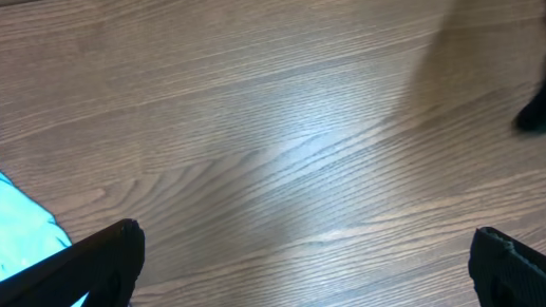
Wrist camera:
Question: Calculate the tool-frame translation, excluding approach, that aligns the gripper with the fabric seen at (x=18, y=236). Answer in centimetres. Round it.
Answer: 33 cm to the left; 21 cm down.

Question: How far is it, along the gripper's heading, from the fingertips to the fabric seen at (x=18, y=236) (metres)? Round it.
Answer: 0.21 m.

